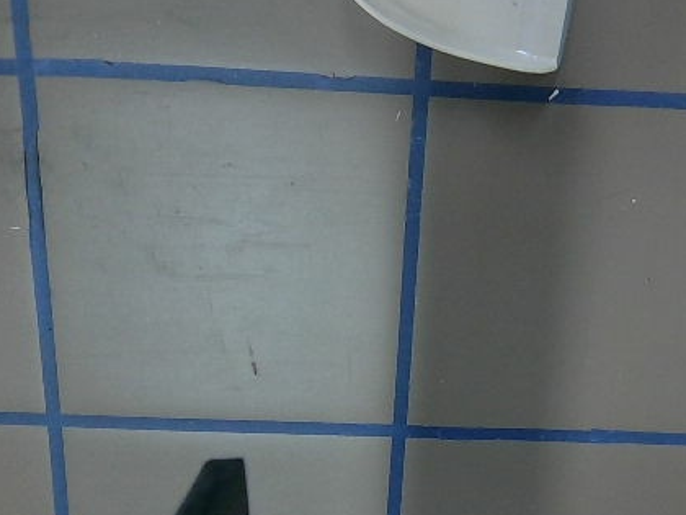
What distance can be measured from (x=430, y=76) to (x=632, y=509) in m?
0.35

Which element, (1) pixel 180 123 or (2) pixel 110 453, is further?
(2) pixel 110 453

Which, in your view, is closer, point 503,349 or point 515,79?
point 515,79

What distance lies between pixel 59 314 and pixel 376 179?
0.23m

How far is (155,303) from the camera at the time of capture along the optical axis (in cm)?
52.1

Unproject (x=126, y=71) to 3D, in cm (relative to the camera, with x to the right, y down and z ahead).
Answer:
(-13.0, -11.2, 48.0)

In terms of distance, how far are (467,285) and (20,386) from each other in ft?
1.02

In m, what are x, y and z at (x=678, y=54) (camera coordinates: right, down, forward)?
(0.207, -0.126, 0.457)

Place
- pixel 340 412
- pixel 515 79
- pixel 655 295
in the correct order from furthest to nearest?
pixel 340 412
pixel 655 295
pixel 515 79

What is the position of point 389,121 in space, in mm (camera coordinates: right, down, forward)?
(29, -85, 479)

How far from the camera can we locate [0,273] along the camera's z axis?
0.52 m

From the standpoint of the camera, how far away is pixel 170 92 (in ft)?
1.58

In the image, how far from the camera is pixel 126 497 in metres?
0.56

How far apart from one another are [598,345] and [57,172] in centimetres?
37.1

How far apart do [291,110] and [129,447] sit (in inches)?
10.36

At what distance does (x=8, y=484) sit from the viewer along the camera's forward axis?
565 mm

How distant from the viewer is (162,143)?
1.609 ft

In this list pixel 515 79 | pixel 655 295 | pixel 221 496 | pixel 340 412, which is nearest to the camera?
pixel 221 496

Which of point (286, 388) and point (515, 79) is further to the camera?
point (286, 388)

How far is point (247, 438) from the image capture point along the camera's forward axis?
1.789 ft

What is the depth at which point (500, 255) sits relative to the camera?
498mm

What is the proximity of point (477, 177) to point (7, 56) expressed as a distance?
0.964 ft

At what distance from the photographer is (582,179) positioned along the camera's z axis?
1.579 ft
